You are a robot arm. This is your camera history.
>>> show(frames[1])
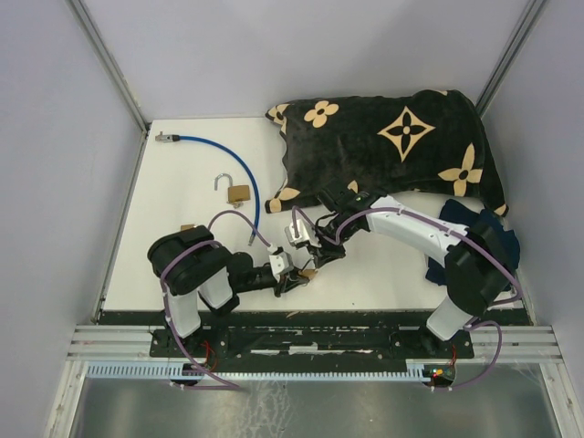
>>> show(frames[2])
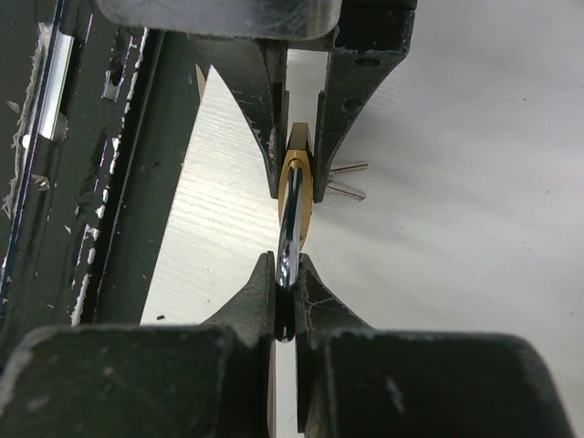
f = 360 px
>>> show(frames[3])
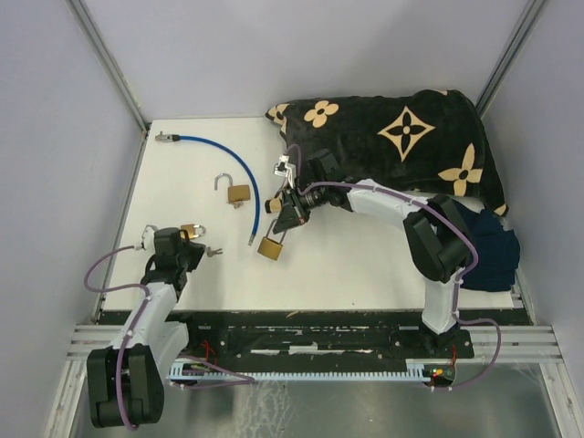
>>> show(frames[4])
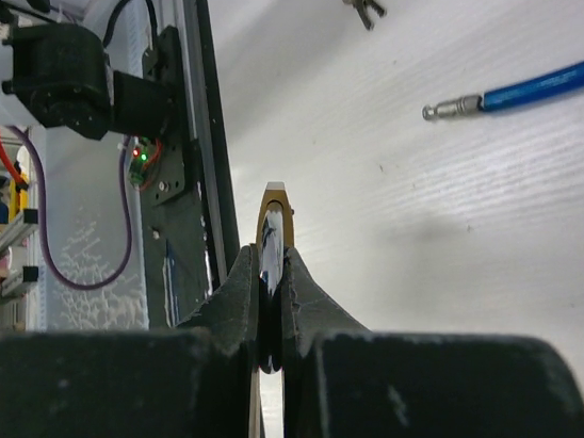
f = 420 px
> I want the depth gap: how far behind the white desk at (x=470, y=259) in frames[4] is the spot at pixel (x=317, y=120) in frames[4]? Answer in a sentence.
Depth difference is 8.2 cm.
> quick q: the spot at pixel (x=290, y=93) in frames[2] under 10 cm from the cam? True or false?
False.
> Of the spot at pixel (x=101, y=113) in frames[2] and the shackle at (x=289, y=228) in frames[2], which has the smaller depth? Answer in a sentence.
The shackle at (x=289, y=228) in frames[2] is closest.
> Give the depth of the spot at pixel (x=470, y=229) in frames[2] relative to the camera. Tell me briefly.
Close to 22.7 cm.
